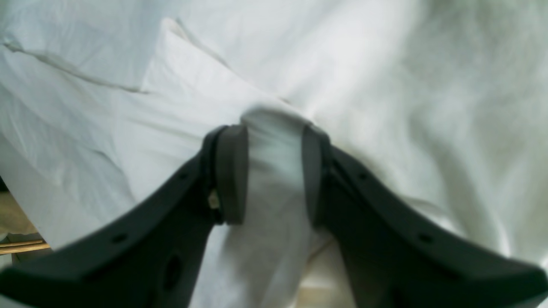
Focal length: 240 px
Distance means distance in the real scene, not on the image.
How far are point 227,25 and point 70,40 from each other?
roughly 15.9 cm
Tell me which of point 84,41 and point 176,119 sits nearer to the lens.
Point 176,119 is closest.
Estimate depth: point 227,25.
It's 14.5 cm away.
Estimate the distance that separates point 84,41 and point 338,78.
It comes to 21.6 cm.
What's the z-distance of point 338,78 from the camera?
Around 11.8 cm.
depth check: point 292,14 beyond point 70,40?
No
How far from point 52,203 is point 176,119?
21.3 cm or so.
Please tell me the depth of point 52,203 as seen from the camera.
I'd estimate 24.5 cm.
